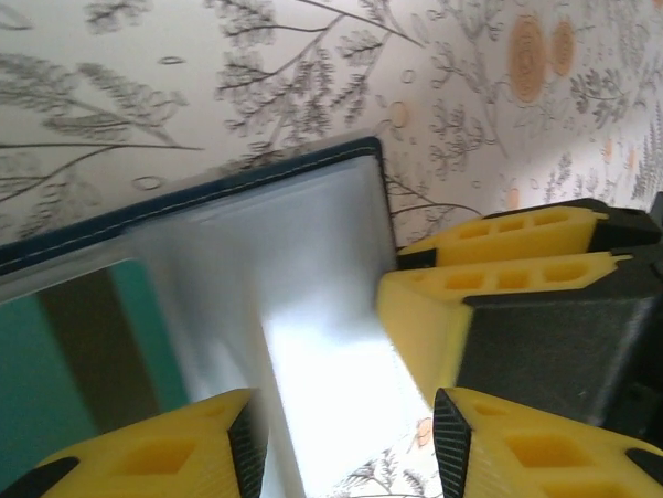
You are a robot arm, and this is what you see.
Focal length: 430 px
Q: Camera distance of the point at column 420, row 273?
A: Roughly 0.123 m.
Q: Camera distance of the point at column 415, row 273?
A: Roughly 0.124 m.
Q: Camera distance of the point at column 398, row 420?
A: Roughly 0.171 m.
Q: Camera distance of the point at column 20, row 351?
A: Roughly 0.083 m.
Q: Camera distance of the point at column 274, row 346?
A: Roughly 0.119 m.
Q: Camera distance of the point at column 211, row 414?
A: Roughly 0.079 m.
